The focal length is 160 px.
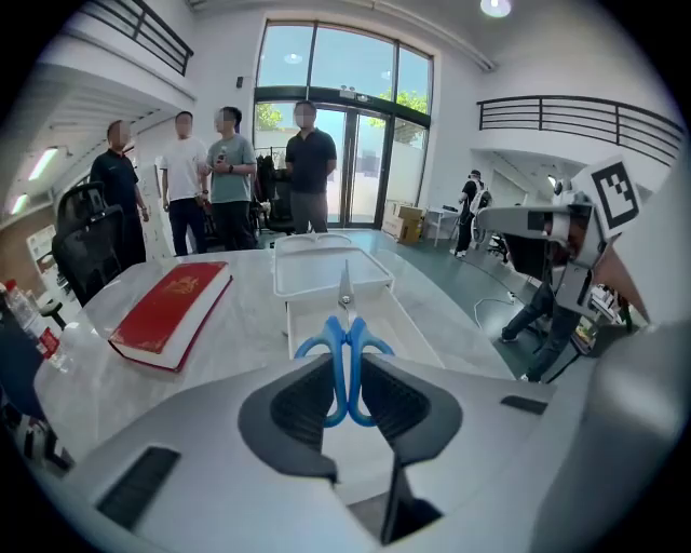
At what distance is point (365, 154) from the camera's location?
2751 millimetres

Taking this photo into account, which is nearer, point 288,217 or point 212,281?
point 212,281

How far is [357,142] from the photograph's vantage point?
258.8 cm

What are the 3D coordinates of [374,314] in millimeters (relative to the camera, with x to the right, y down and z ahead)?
(52, 70, 288)

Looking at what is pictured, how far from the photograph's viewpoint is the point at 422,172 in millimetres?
3136

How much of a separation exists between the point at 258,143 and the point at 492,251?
17.328 feet

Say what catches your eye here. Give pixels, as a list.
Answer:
- scissors (343, 344)

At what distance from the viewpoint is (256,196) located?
219.3 centimetres

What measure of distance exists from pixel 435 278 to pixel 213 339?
7.567 ft

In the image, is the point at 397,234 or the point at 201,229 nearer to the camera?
the point at 201,229

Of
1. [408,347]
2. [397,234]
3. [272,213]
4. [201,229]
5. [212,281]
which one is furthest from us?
[397,234]

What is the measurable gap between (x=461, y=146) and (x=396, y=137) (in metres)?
1.595

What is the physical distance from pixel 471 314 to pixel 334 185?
3043 millimetres

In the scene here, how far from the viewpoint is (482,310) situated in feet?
4.913

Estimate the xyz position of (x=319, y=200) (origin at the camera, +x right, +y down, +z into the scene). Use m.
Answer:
(-0.252, -0.729, 1.469)

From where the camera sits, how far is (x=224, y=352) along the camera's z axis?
0.210m

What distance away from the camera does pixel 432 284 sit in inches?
16.90

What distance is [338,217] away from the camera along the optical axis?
3.276m
